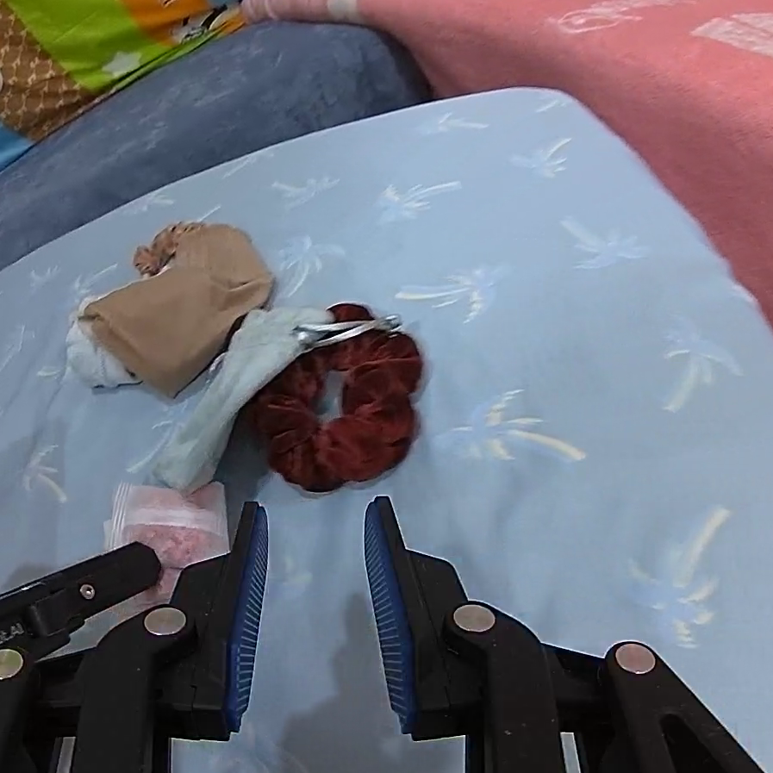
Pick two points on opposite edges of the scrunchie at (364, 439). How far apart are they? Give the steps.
True span ≈ 6.3 cm
Opposite edges: (265, 439), (414, 391)
Span in the image = √((414 - 265)² + (439 - 391)²) = 157 px
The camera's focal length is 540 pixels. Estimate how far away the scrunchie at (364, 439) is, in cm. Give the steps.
Depth = focal length × true span / span in the image = 540 × 6.3 / 157 = 21.7 cm
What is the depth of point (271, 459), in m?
0.215
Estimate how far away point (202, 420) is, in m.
0.216
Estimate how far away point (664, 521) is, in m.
0.160
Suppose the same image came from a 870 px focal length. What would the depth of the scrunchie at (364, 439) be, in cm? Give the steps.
Depth = focal length × true span / span in the image = 870 × 6.3 / 157 = 34.9 cm
